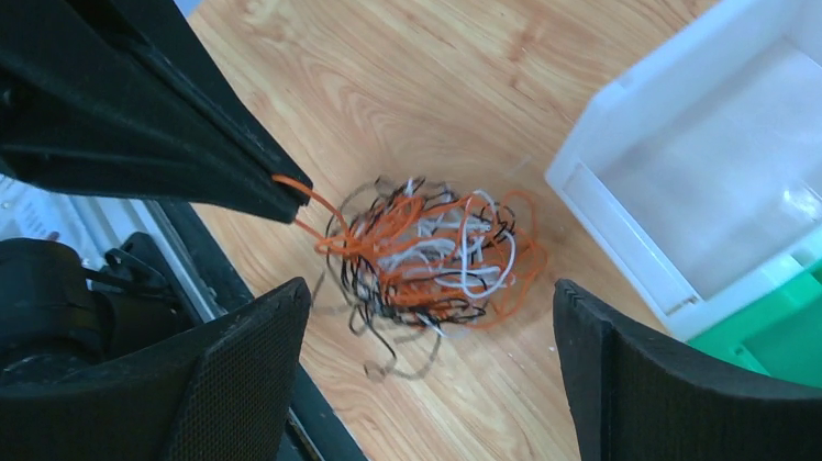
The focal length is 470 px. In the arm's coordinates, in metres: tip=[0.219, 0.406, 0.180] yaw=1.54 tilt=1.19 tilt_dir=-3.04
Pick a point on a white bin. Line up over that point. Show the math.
White bin: pixel (737, 156)
Going straight down, the gripper lands at: (524, 333)
Offset right in the image ≈ 0.134 m
Offset up in the image ≈ 0.100 m
Image right, in the arm's axes = (cos(yaw), sin(yaw)) = (cos(1.54), sin(1.54)) = (0.031, 1.000)
Image up, in the arm's axes = (-sin(yaw), cos(yaw)) = (-1.000, 0.031)
Move = offset right * image right + offset up * image up = 0.134 * (0.031, 1.000) + 0.100 * (-1.000, 0.031) = (-0.096, 0.137) m
Target = tip + move = (0.219, 0.406) + (-0.096, 0.137) = (0.123, 0.543) m
Length of the move = sqrt((-0.096)^2 + 0.137^2) = 0.167 m
Lined up before the move (within 0.02 m)? 0.167 >= 0.02, so no
